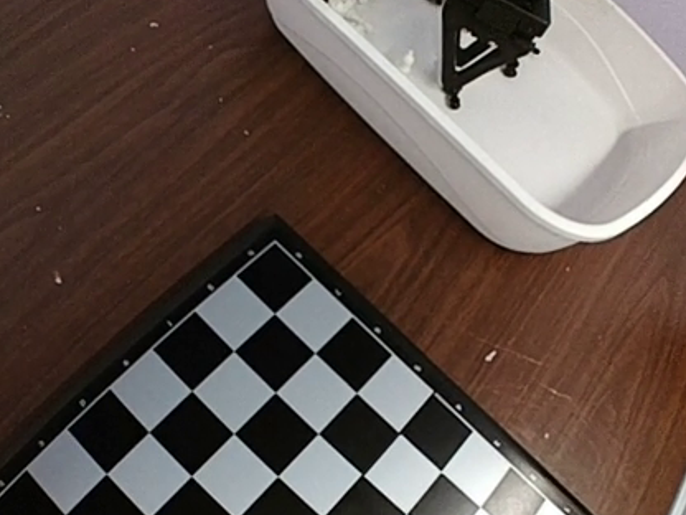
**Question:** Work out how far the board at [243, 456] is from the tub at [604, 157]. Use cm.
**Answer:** 38.2 cm.

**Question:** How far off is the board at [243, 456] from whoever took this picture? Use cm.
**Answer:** 26.7 cm.

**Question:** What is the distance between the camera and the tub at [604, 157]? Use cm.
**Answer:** 44.5 cm.

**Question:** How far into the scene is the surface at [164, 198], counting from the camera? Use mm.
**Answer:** 341 mm.

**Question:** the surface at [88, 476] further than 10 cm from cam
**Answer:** Yes.

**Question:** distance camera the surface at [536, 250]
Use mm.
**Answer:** 349 mm.

